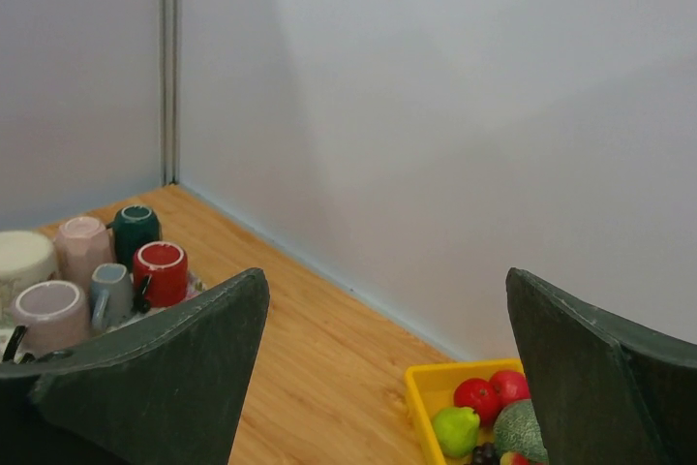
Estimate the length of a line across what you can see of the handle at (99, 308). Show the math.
True size ~ 6.0 cm
Opposite edges: (97, 329), (102, 291)
Size in the image = sqrt((102 - 97)**2 + (329 - 291)**2) = 38 px
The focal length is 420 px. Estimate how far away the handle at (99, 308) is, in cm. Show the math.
Distance from the camera = focal length * true size / size in the image = 420 * 6.0 / 38 = 66.3 cm
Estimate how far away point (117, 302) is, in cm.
65.1
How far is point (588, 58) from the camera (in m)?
0.567
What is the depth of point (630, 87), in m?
0.556
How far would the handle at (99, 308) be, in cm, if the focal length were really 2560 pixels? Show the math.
Distance from the camera = focal length * true size / size in the image = 2560 * 6.0 / 38 = 404.2 cm
